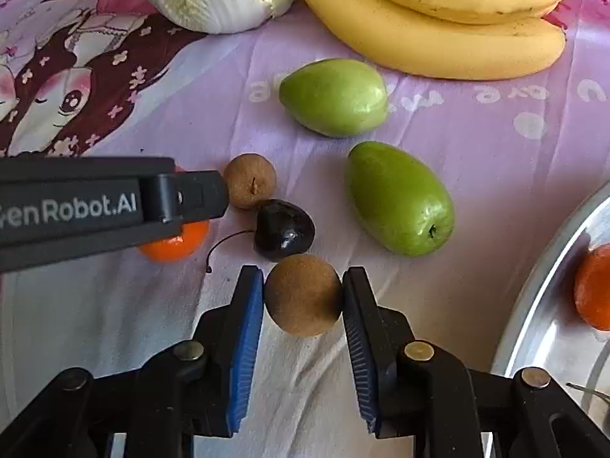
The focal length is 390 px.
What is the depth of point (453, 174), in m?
0.17
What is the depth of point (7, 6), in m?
0.36
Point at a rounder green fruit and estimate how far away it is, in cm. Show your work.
Pixel: (338, 98)
Endpoints: (281, 101), (387, 95)
Size in the image = √((387 - 281)² + (101 - 95)²) = 106 px
Actual size ≈ 5.2 cm
Depth = focal length · actual size / size in the image = 390 · 5.2 / 106 = 19.1 cm
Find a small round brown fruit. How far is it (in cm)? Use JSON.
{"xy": [303, 295], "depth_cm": 11.3}
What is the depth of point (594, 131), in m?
0.17
